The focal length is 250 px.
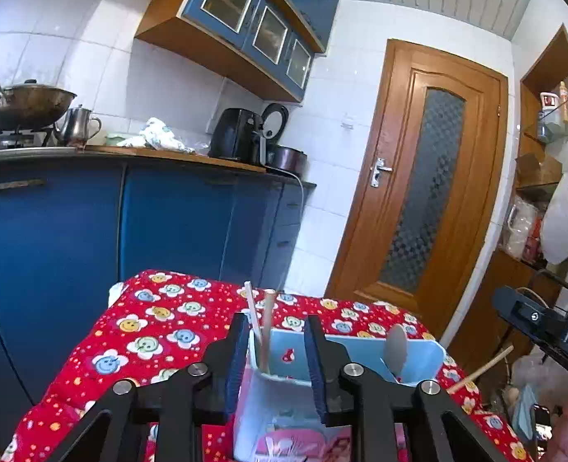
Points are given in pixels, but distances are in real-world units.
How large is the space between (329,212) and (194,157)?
1.082 m

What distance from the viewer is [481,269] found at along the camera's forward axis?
1.160 metres

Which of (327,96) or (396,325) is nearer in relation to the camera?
(396,325)

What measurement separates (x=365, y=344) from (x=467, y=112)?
5.395 ft

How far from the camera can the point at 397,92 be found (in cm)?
130.3

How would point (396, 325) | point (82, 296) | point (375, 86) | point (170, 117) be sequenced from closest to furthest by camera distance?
point (396, 325), point (82, 296), point (170, 117), point (375, 86)

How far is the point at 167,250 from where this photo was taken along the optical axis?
71.3 cm

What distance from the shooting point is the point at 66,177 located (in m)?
0.372

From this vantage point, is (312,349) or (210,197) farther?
(210,197)

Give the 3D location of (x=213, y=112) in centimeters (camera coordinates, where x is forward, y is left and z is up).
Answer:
(132.1, 39.6, 69.2)

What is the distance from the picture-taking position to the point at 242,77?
1.250 meters

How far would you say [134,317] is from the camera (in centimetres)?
27.9

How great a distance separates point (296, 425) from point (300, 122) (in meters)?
1.716

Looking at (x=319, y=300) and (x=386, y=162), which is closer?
(x=319, y=300)

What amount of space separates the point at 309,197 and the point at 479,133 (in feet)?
3.966

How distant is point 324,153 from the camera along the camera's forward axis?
1570 mm

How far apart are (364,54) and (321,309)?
1.702 meters

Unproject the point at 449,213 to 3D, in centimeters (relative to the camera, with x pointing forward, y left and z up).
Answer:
(127.3, -97.4, 12.6)

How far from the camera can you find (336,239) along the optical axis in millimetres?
1595

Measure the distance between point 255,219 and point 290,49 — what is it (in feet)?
3.410

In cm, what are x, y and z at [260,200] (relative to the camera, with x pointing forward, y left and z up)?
(112.7, 10.2, 13.4)

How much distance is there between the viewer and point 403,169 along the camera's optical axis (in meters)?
1.356

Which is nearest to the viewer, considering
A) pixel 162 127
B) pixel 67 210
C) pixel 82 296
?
pixel 67 210
